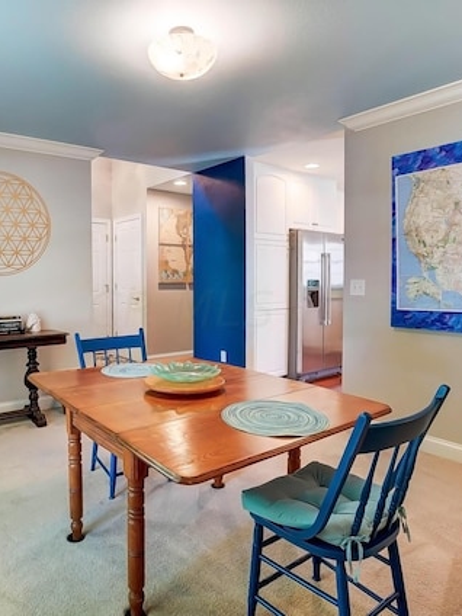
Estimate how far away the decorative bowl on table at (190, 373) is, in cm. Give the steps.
Edge pixels: (150, 372), (220, 372)
True size ≈ 30.3 cm
Apparent size = 220 - 150 = 70 px
Focal length ≈ 440 px
Distance from the camera = focal length × true size / apparent size = 440 × 30.3 / 70 = 190.5 cm
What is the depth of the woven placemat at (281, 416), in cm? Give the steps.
Edge pixels: (222, 418), (328, 418)
True size ≈ 35.1 cm
Apparent size = 328 - 222 = 106 px
Distance from the camera = focal length × true size / apparent size = 440 × 35.1 / 106 = 145.7 cm
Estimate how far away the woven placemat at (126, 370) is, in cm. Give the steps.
Edge pixels: (101, 370), (152, 370)
True size ≈ 25.1 cm
Apparent size = 152 - 101 = 51 px
Distance from the camera = focal length × true size / apparent size = 440 × 25.1 / 51 = 216.5 cm
